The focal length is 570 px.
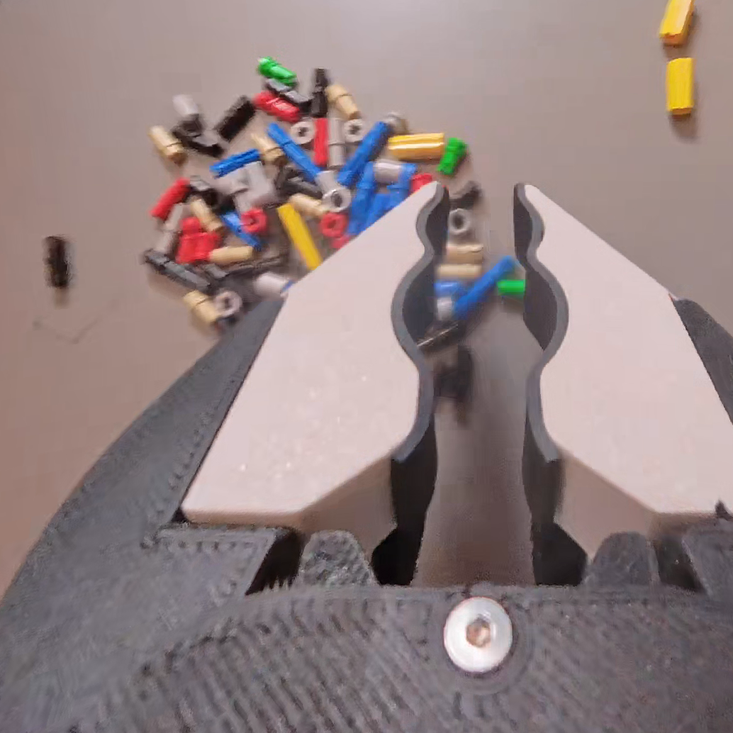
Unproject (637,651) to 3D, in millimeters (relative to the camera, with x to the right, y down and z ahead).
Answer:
(24, 24, 52)

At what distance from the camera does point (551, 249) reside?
100 mm

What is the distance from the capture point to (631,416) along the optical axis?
0.073 meters

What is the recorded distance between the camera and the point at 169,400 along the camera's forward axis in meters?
0.086

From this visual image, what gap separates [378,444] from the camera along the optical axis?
0.076 meters

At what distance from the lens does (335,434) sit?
78 mm

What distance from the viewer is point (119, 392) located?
0.666ft

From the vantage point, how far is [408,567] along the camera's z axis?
18.0 cm

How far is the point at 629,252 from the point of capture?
159 millimetres

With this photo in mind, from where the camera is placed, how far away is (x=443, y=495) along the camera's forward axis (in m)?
0.178
